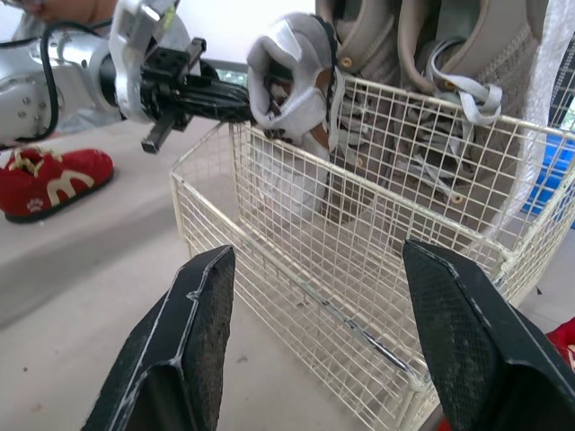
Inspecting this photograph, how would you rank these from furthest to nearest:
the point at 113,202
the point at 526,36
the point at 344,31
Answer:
1. the point at 113,202
2. the point at 344,31
3. the point at 526,36

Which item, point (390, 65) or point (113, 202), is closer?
point (390, 65)

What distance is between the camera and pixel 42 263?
1.137 ft

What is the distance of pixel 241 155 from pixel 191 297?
0.850ft

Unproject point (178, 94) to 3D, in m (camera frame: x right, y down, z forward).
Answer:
(-0.085, -0.096, 0.277)

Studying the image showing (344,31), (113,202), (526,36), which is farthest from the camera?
(113,202)

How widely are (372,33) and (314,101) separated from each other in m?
0.073

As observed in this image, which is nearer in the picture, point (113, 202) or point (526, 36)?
point (526, 36)

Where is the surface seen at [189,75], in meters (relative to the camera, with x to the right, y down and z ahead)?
(-0.077, -0.111, 0.278)

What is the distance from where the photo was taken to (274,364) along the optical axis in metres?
0.258

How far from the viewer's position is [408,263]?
0.324 ft

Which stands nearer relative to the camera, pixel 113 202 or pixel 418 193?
pixel 418 193

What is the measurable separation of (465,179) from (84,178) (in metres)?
0.437

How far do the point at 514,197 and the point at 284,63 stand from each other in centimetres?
18.9

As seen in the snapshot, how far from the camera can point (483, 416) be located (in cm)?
6.3

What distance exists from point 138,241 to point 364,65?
0.922 feet

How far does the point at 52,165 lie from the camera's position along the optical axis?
42.2 centimetres

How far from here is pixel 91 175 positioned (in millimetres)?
458

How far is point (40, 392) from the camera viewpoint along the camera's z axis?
0.785 ft

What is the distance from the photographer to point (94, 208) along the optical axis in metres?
0.430

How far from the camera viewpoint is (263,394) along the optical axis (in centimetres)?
23.9

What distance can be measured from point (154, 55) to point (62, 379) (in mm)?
246

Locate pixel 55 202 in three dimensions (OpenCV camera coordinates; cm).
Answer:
(-27.9, -1.7, 42.4)
